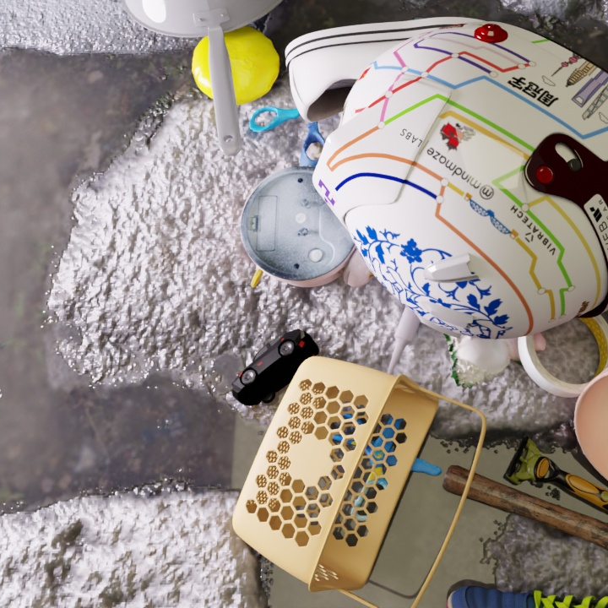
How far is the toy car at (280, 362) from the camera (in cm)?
74.4
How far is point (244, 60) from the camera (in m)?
0.810
